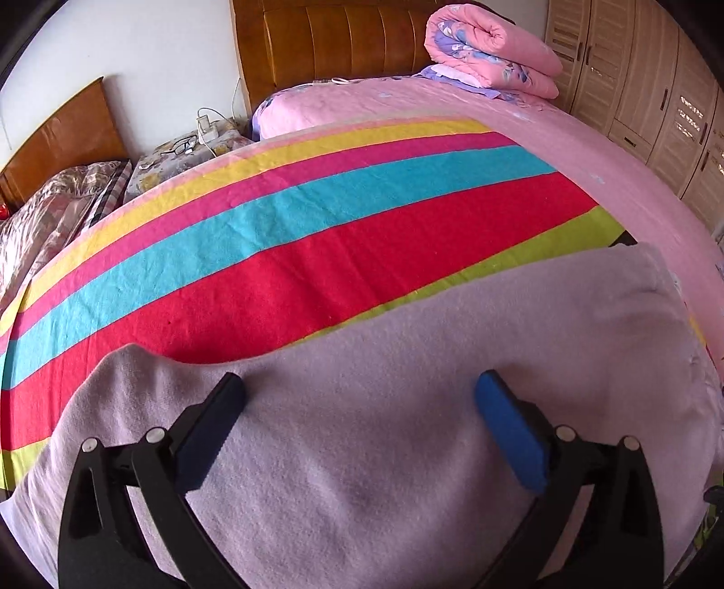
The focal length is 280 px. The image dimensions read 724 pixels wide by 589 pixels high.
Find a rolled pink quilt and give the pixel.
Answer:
(489, 49)

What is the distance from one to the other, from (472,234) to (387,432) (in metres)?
0.12

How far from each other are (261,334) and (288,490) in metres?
0.07

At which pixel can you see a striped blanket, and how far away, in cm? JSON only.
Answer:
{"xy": [316, 253], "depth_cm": 14.2}

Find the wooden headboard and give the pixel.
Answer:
(340, 41)

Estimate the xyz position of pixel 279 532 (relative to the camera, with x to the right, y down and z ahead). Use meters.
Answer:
(-0.026, 0.076, 0.064)

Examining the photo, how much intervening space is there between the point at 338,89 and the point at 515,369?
1.03m

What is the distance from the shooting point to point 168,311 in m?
0.12

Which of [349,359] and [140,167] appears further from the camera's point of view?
[140,167]

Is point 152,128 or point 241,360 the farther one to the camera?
point 152,128

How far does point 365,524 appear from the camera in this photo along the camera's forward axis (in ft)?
0.22

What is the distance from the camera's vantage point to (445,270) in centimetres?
13.6

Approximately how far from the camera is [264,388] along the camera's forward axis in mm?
94

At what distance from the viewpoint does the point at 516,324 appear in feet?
0.36

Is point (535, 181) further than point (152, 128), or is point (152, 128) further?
point (152, 128)

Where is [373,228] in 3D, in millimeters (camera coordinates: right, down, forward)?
(7, -39, 154)

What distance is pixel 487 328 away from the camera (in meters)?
0.11

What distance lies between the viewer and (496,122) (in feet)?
1.97

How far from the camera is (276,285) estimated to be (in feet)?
0.43

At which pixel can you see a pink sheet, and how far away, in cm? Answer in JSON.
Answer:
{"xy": [452, 104], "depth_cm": 69.1}

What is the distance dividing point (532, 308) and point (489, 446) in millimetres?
67
